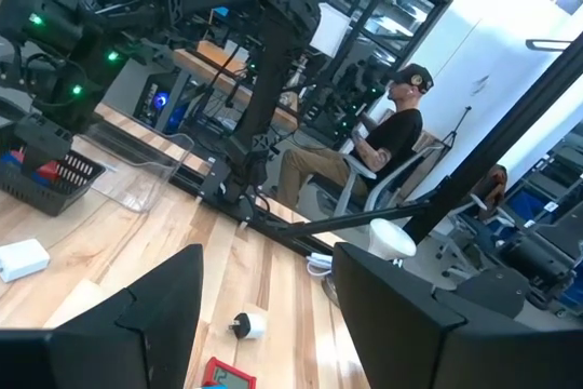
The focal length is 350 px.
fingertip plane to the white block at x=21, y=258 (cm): 24.4
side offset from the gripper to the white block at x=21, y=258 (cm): left by 25.7
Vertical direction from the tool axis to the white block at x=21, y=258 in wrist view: down
